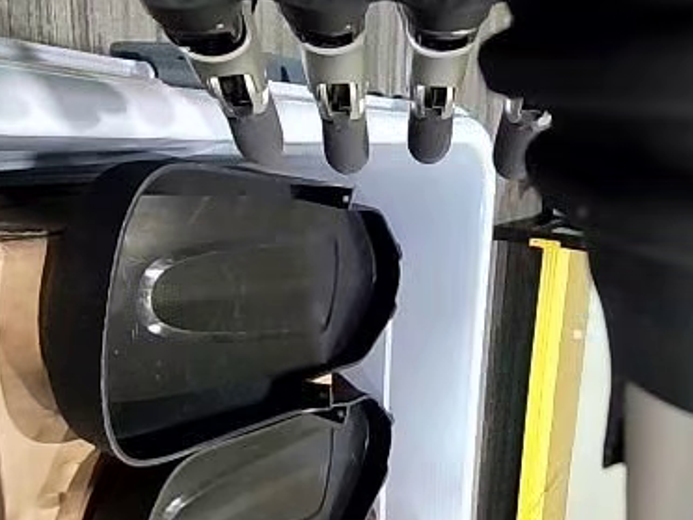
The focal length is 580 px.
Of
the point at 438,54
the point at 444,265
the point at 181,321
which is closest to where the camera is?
the point at 438,54

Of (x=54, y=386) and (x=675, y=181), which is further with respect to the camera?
(x=54, y=386)

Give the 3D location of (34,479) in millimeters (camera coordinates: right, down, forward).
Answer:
(-117, 83, 222)

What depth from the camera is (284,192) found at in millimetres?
319

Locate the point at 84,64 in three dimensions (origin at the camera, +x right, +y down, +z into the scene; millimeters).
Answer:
(-72, -54, 167)

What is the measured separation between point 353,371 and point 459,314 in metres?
0.089

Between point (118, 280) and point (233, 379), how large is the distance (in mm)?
88

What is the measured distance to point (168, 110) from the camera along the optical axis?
0.607 ft

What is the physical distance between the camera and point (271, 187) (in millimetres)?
306

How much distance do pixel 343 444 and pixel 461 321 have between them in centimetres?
12.4

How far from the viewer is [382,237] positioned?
0.408m

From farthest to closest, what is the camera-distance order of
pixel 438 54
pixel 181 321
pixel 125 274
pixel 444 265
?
1. pixel 444 265
2. pixel 181 321
3. pixel 125 274
4. pixel 438 54

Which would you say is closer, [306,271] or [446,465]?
[306,271]

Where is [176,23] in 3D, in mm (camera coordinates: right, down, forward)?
(-31, -44, 112)

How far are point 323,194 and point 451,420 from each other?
21.9 cm

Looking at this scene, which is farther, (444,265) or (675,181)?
(444,265)

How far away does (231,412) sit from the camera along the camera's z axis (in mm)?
283

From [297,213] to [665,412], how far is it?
0.288m

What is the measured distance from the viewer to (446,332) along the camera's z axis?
0.427 meters

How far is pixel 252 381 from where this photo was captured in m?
0.312

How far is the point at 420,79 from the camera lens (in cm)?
15.5

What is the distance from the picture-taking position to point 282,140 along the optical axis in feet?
0.560

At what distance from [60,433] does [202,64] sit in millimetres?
165
